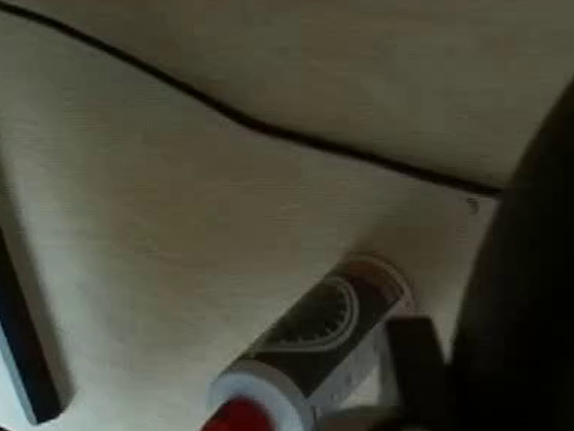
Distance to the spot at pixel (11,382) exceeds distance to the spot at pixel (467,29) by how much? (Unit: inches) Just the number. 8.9
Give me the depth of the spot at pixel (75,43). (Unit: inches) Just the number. 19.3
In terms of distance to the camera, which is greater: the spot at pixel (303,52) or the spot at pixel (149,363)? spot at pixel (149,363)
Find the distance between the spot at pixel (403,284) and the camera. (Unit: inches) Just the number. 17.6
